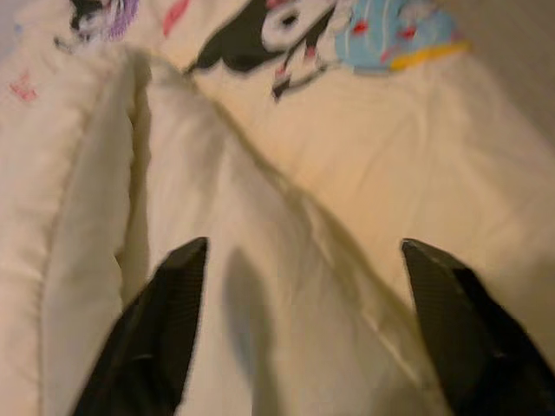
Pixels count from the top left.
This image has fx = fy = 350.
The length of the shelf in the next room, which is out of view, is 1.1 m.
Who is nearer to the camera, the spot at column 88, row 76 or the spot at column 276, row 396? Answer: spot at column 276, row 396
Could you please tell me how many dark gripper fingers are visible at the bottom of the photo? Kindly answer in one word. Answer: Two
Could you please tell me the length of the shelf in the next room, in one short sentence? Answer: The shelf in the next room is 1.1 m long.
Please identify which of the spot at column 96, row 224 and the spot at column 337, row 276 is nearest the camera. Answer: spot at column 337, row 276
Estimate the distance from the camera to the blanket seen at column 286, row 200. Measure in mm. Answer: 162
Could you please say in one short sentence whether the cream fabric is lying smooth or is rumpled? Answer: The cream fabric is rumpled, with raised folds running through it.
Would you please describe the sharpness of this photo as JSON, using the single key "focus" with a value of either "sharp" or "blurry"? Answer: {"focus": "blurry"}
